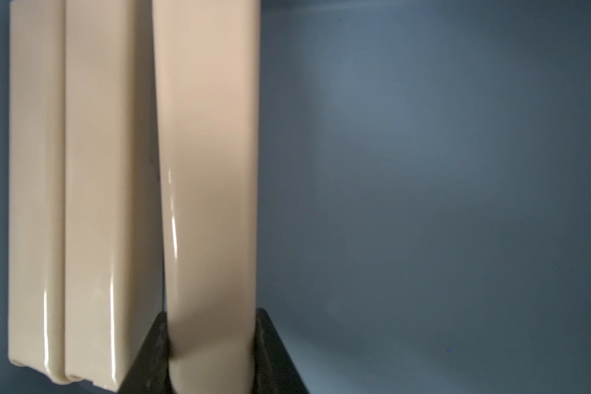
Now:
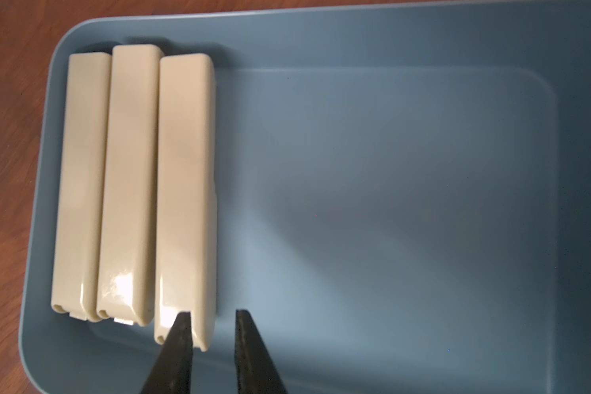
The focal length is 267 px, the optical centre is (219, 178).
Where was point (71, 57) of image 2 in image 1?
[13, 3]
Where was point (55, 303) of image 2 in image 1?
[13, 357]
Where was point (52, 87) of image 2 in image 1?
out of view
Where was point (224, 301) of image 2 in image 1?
hidden
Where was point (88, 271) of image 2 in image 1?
[52, 314]
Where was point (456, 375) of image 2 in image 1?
out of view
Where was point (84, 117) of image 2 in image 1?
[34, 89]
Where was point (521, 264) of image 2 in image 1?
out of view
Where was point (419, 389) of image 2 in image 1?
out of view
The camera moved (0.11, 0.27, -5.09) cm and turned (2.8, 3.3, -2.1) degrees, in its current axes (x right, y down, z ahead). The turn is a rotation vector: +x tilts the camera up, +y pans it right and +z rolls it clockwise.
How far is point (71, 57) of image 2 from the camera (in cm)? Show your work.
Same point in image 1: (13, 3)
Lens distortion: small, but non-square pixels can throw off triangulation
Estimated depth ≈ 14.9 cm
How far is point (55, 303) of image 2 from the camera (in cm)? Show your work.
Same point in image 1: (13, 357)
Lens distortion: small, but non-square pixels can throw off triangulation
Estimated depth ≈ 14.6 cm
